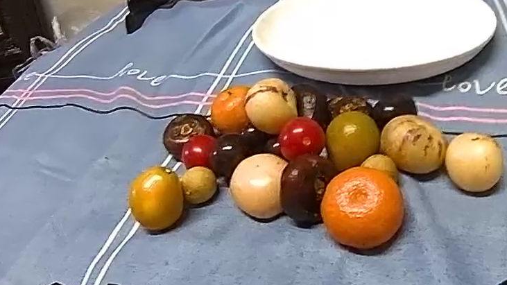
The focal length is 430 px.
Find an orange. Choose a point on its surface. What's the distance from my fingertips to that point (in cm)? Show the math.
Where the fingertips would meet: pixel (317, 282), depth ≈ 12.9 cm
Orange: pixel (363, 201), depth ≈ 22.7 cm
Forward = object depth - fingertip depth = 22.7 - 12.9 = 9.8 cm
Right of the fingertips ≈ 2.5 cm
Down from the fingertips ≈ -1.7 cm
Straight-line distance = √(forward² + right² + down²) = √(9.8² + 2.5² + (-1.7)²) = 10.3 cm
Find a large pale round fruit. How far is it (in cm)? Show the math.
Location: (413, 141)
Opposite edges: (389, 121), (439, 167)
Span in pixels = √((439 - 389)² + (167 - 121)²) = 68 px
True span ≈ 4.4 cm
Distance from the camera = focal length · true span / span in pixels = 430 · 4.4 / 68 = 27.8 cm
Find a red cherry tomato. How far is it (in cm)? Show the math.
Location: (302, 135)
Opposite edges: (279, 141), (323, 132)
Span in pixels = √((323 - 279)² + (141 - 132)²) = 45 px
True span ≈ 2.9 cm
Distance from the camera = focal length · true span / span in pixels = 430 · 2.9 / 45 = 27.7 cm
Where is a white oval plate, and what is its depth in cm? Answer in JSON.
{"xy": [382, 29], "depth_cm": 46.0}
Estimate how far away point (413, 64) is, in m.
0.330
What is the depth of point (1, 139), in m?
0.411
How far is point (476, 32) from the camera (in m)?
0.399
